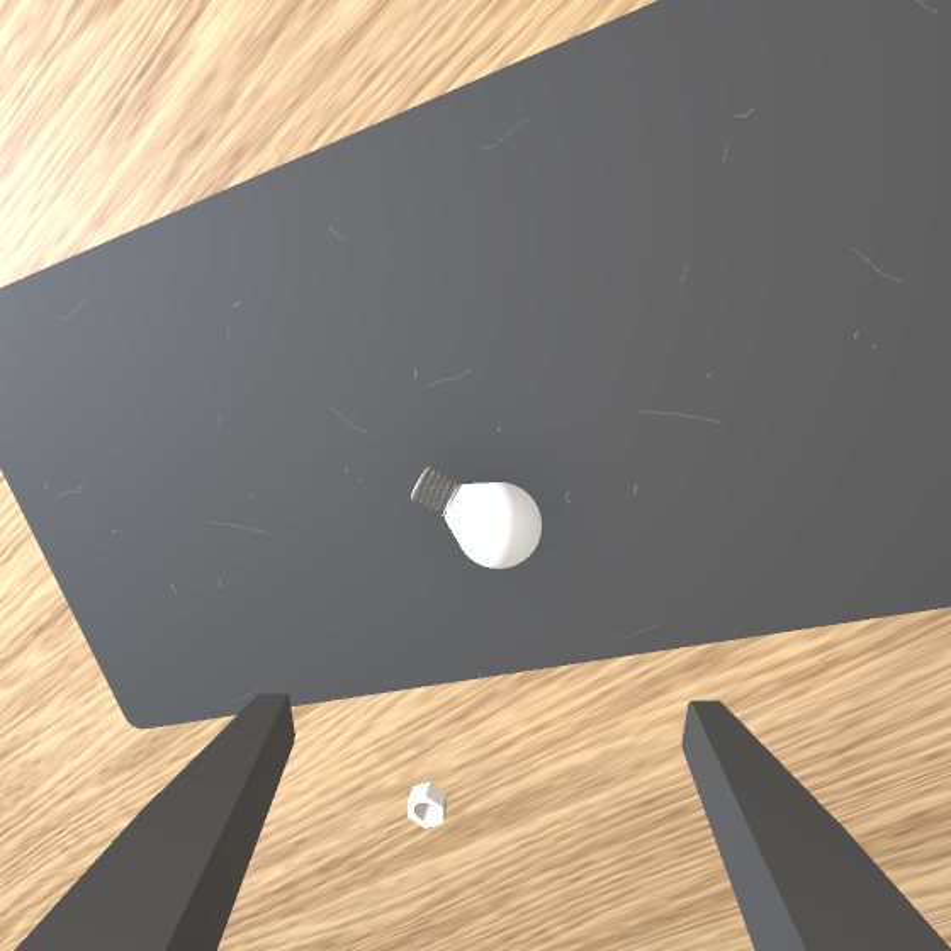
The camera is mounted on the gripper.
Question: How far are the tips of the gripper jaws from the bulb at x=484, y=517? Round it. Use a full sentence.
Answer: From the fingertips, the distance to the bulb at x=484, y=517 comes to 0.11m.

Question: Which of pixel x=892, y=248 and pixel x=618, y=282 is closer to the fingertips of the robot arm? Use a full sentence.
Answer: The fingertips lie closer to one of pixel x=892, y=248 and pixel x=618, y=282: pixel x=618, y=282.

Question: For a student exercise: find the displacement, in the gripper frame, from the fingertips to the nut at x=423, y=810. Round it. Use a full sentence.
Answer: Using the gripper's own axes, the move from the fingertips to the nut at x=423, y=810 is 0.03m to the left, 0.19m down and 0.12m forward.

Question: Please report the distance between the fingertips and pixel x=488, y=2. Round it. Use a full sentence.
Answer: The distance separating pixel x=488, y=2 from the fingertips is 0.24m.

